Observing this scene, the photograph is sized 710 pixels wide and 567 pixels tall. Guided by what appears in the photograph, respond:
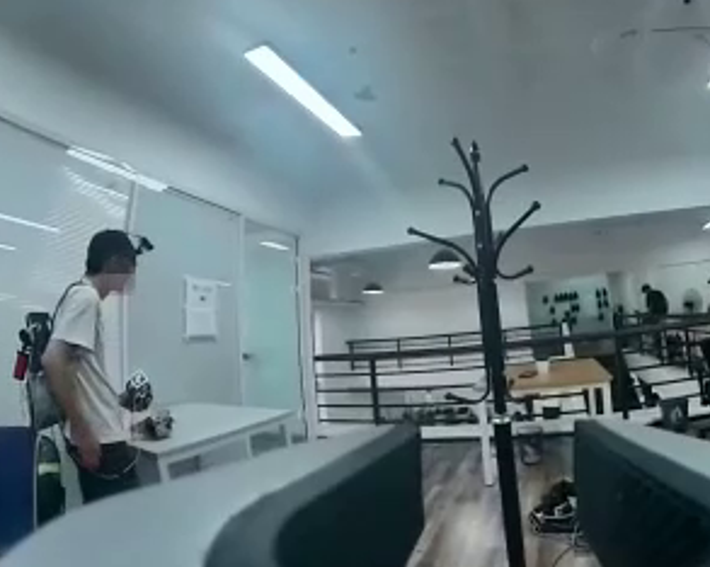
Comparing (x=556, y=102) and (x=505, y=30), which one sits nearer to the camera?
(x=505, y=30)

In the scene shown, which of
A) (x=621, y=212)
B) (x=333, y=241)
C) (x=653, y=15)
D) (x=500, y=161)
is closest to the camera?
(x=653, y=15)

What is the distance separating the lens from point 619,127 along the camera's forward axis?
2.755m

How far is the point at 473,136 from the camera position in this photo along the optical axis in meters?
3.507

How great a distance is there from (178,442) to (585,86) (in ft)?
14.094

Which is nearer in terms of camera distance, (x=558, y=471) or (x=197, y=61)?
(x=558, y=471)

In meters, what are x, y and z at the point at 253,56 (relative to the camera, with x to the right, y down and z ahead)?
(-0.676, -1.287, 2.017)

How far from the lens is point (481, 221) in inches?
35.70

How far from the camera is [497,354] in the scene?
86.3 cm

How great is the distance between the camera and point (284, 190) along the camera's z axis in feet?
13.155

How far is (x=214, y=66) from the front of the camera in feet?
9.359

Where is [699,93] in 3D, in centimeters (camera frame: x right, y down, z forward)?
(334.0, -197.3, 226.7)

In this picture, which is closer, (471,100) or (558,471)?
(558,471)

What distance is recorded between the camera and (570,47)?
243.6 centimetres

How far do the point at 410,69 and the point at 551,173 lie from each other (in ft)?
5.645

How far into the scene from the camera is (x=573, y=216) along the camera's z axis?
2948mm

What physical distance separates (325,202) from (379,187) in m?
0.666

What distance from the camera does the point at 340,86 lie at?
3.449 meters

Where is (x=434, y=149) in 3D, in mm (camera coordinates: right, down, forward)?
(804, -1461, 3746)

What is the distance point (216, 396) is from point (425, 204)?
260.4 cm

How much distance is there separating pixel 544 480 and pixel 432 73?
363.1 centimetres

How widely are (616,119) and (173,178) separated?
4.060 m

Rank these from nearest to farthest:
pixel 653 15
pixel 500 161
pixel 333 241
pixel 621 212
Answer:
pixel 653 15
pixel 621 212
pixel 500 161
pixel 333 241
